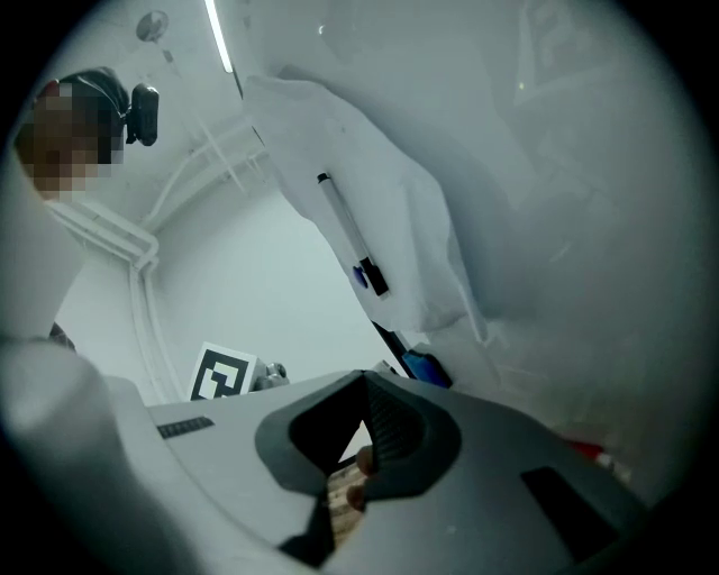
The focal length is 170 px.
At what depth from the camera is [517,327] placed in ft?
0.150

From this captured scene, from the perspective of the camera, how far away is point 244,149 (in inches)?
51.82

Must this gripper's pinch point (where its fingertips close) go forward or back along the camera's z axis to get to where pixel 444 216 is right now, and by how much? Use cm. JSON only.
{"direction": "back", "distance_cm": 6.9}

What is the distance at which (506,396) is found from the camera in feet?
0.221

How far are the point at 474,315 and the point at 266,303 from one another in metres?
1.581

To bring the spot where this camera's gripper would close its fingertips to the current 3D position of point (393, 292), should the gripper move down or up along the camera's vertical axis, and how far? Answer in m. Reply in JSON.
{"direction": "up", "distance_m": 0.049}

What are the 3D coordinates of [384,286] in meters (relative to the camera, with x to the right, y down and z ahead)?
(0.020, -0.001, 0.145)

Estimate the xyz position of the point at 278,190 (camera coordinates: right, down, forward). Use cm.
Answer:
(-94.5, -110.8, 165.6)

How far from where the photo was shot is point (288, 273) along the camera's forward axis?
1450 millimetres

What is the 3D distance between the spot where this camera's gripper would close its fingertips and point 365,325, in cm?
133.3

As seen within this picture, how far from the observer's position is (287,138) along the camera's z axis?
120 mm

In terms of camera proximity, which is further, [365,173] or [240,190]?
[240,190]

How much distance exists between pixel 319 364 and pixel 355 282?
129.0 cm

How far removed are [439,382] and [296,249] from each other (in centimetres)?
160.0

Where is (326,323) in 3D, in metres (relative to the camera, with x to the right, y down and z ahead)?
(-0.294, 0.300, 1.384)

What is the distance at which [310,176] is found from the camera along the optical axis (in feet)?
0.469

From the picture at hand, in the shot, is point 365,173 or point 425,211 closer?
point 425,211

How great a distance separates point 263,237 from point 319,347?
1185mm

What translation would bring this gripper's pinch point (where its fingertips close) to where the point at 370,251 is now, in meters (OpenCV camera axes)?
(0.014, -0.082, 0.026)

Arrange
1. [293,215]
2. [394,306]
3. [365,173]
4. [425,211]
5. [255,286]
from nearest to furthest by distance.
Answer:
[425,211]
[365,173]
[394,306]
[255,286]
[293,215]

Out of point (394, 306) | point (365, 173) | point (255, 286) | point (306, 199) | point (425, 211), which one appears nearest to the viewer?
point (425, 211)

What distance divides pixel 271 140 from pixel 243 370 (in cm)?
24.8

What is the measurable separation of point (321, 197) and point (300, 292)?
1.365 m

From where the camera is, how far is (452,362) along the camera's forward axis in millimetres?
110

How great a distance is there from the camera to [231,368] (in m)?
0.118

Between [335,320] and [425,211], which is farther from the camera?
[335,320]

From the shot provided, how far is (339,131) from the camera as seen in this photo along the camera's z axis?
0.062m
